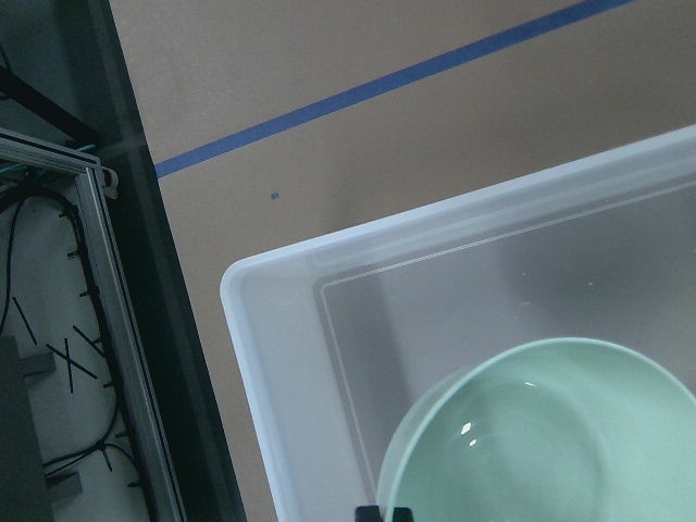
point 88,152 z distance from camera: 51 inches.
point 305,231 z-depth: 13 inches.
point 596,104 depth value: 11 inches.
line length point 88,152 to point 119,125: 4 inches.
depth of point 273,154: 13 inches.
point 119,125 range from camera: 52 inches.
point 9,271 distance from lens: 49 inches.
